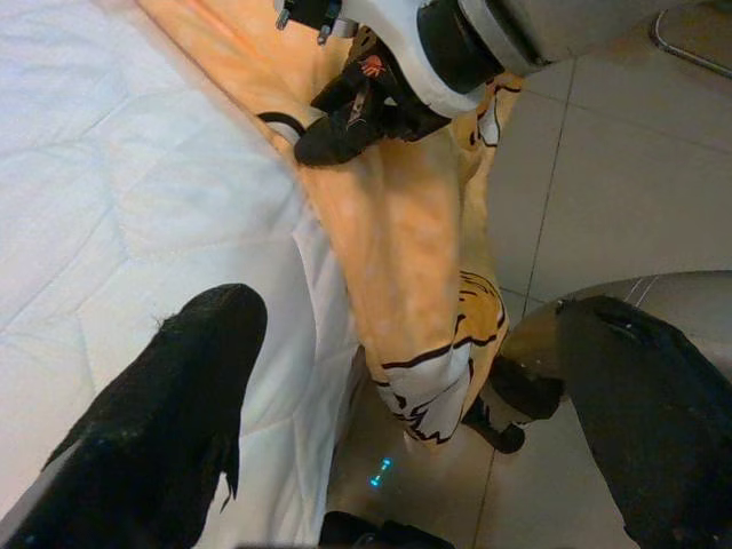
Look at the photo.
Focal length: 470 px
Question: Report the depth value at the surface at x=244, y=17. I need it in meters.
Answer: 0.296

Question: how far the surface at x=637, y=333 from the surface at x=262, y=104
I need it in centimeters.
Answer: 26.1

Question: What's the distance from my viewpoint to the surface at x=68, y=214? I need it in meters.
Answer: 0.254

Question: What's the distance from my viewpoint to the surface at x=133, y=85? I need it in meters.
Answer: 0.291

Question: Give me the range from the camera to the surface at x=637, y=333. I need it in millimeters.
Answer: 78

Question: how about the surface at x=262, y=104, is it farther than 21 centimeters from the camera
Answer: Yes

